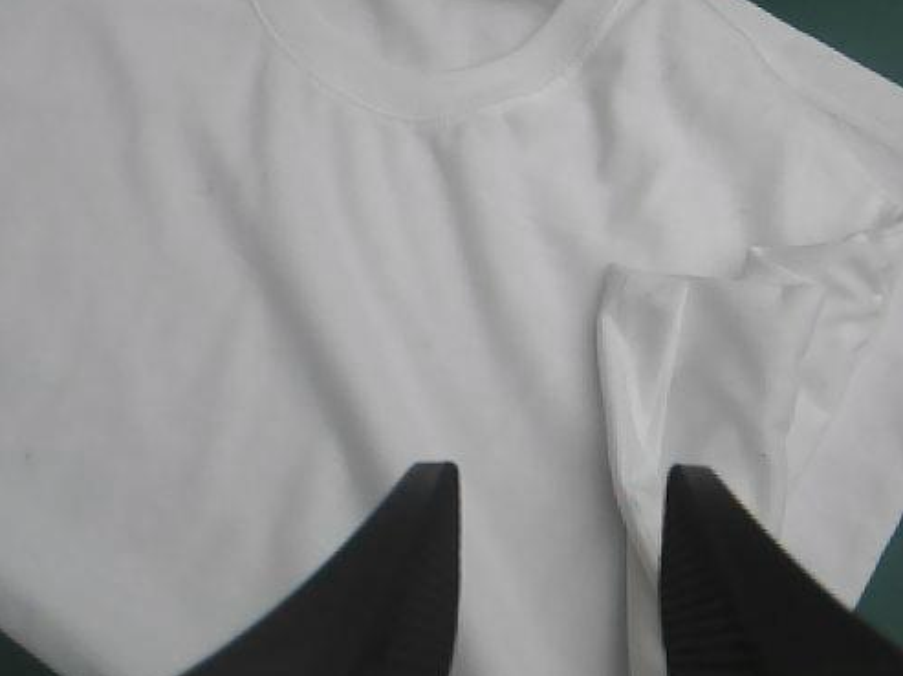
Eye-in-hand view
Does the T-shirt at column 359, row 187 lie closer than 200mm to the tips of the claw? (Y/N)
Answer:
N.
